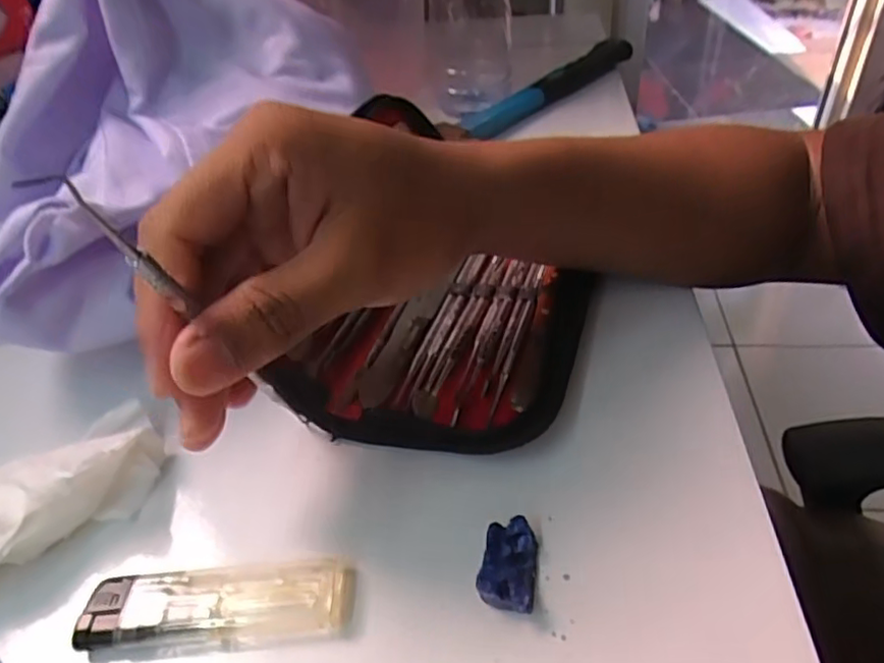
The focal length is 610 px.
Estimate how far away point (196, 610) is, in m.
0.194
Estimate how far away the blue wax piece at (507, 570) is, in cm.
20.0
